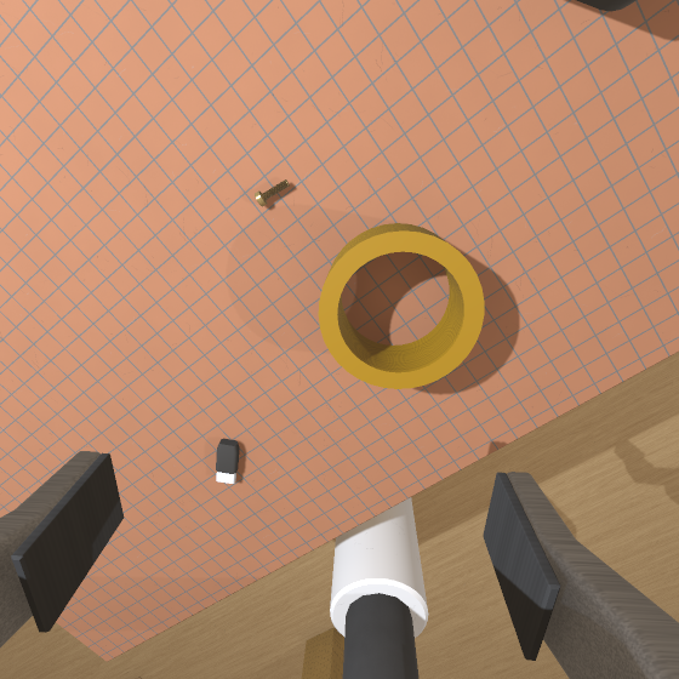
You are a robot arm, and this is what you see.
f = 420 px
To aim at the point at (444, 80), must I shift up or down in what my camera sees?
up

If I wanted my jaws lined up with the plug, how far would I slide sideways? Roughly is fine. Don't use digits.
left four inches

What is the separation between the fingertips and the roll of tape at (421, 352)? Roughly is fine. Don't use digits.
eight inches

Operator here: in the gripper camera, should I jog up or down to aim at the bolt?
up

